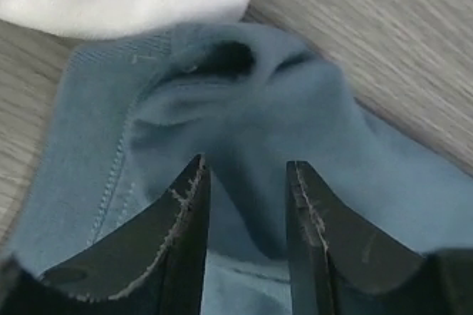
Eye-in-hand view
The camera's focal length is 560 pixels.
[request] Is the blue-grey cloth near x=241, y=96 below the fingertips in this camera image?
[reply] no
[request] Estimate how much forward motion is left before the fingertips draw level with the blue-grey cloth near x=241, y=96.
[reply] about 0.021 m
